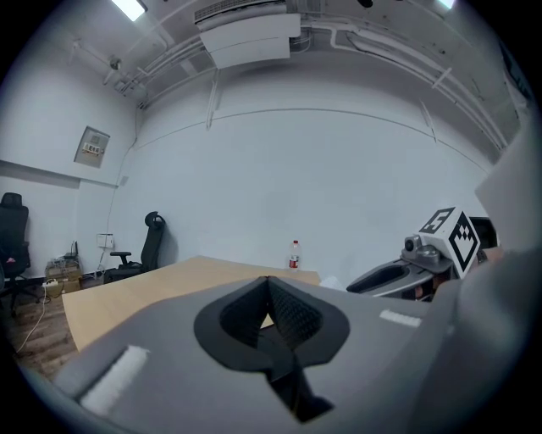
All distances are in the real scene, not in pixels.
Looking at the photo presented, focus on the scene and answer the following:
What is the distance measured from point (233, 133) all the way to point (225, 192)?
0.598 meters

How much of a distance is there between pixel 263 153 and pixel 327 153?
1.746ft

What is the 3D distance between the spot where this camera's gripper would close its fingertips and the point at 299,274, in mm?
849

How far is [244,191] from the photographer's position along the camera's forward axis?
1.030 meters

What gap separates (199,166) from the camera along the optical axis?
1.120m

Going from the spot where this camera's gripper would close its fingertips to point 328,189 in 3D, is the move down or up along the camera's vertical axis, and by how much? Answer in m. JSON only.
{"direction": "up", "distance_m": 0.258}

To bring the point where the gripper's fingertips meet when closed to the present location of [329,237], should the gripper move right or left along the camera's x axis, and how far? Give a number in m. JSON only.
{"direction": "right", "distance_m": 0.449}

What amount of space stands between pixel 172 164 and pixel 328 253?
5.924 feet

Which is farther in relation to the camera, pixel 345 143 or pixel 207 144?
pixel 207 144

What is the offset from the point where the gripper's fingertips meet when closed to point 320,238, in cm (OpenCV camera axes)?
(37.7, 11.8, 80.8)

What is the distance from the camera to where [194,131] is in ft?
3.833

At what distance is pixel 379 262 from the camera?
823 millimetres

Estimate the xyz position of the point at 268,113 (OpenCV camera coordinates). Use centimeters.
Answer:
(-0.5, -99.5, 104.1)

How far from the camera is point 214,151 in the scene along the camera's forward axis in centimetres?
110.2

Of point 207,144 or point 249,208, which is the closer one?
point 249,208

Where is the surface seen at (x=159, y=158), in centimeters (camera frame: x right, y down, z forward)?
(-139.2, -73.4, 124.1)

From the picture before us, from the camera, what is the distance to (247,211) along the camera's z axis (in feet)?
3.334

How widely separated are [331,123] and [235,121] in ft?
3.044

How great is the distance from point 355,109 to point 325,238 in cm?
130.9

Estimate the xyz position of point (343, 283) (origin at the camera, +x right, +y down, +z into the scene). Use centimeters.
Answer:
(58.8, 53.9, 86.5)

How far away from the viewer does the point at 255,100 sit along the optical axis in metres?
1.079

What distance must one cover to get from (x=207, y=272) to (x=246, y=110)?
1.498 metres

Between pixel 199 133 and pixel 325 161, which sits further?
pixel 199 133

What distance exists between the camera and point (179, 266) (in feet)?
2.484

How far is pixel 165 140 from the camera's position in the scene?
1.250 meters
